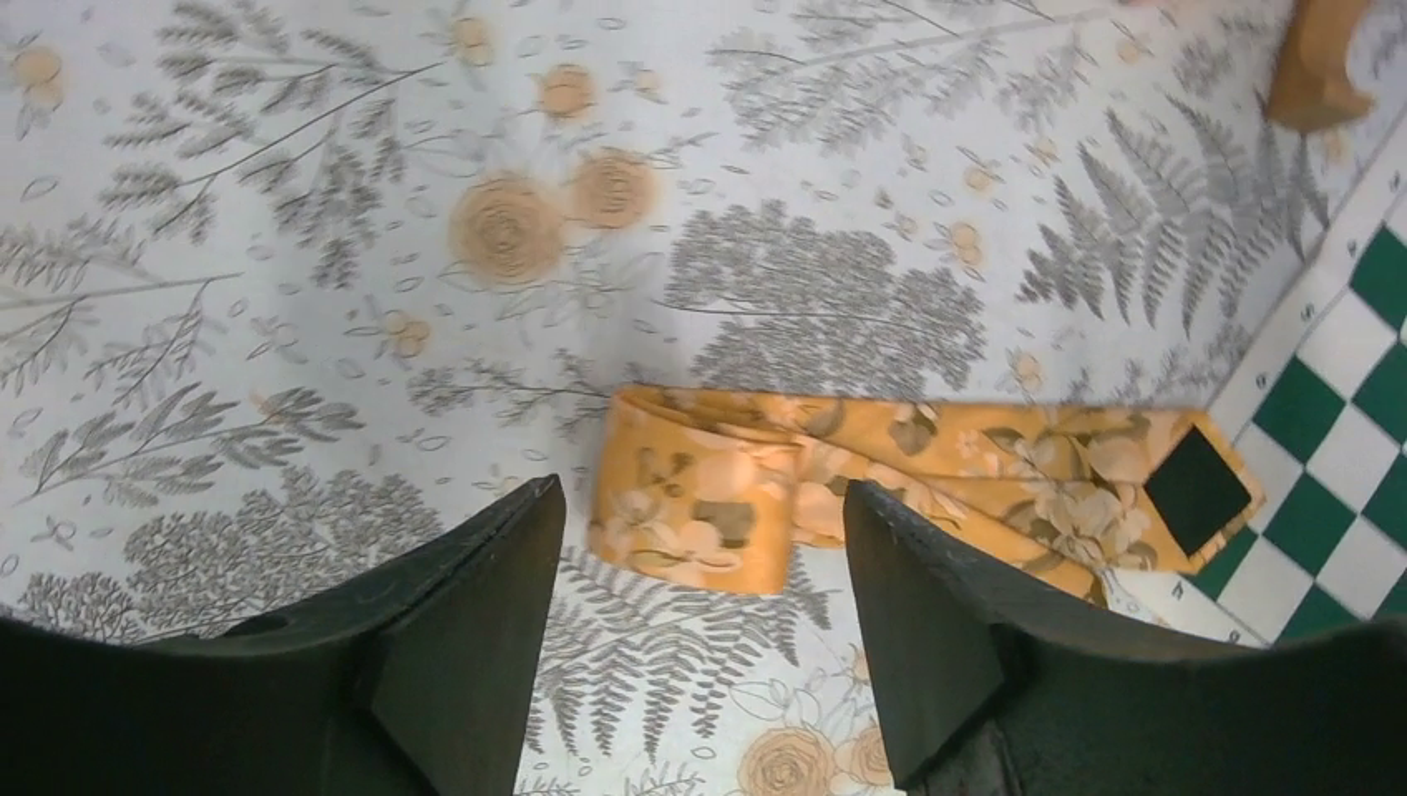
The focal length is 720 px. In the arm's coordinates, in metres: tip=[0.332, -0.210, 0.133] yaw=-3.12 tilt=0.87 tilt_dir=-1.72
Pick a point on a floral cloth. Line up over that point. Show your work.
Floral cloth: at (730, 465)
Going straight down, the gripper lands at: (652, 460)
Gap right in the image ~ 0.023 m
Gap up in the image ~ -0.001 m
Image right, in the arm's axes = (cos(yaw), sin(yaw)) = (cos(-3.12), sin(-3.12)) = (-1.000, -0.022)
Image up, in the arm's axes = (-sin(yaw), cos(yaw)) = (0.022, -1.000)
Move = gap right * image right + gap up * image up = 0.023 * (-1.000, -0.022) + (-0.001) * (0.022, -1.000) = (-0.023, 0.000) m
New position = tip + move = (0.332, -0.210) + (-0.023, 0.000) = (0.309, -0.210) m
Length of the move = sqrt((-0.023)**2 + 0.000**2) = 0.023 m
Lined up before moving (within 0.02 m)? 0.023 >= 0.02, so no
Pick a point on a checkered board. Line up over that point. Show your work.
Checkered board: at (1306, 576)
Going straight down, the gripper lands at: (652, 460)
Gap right in the image ~ 0.303 m
Gap up in the image ~ -0.062 m
Image right, in the arm's axes = (cos(yaw), sin(yaw)) = (cos(-3.12), sin(-3.12)) = (-1.000, -0.022)
Image up, in the arm's axes = (-sin(yaw), cos(yaw)) = (0.022, -1.000)
Move = gap right * image right + gap up * image up = 0.303 * (-1.000, -0.022) + (-0.062) * (0.022, -1.000) = (-0.304, 0.055) m
New position = tip + move = (0.332, -0.210) + (-0.304, 0.055) = (0.028, -0.155) m
Length of the move = sqrt((-0.304)**2 + 0.055**2) = 0.309 m
Lined up before moving (within 0.02 m)? 0.309 >= 0.02, so no
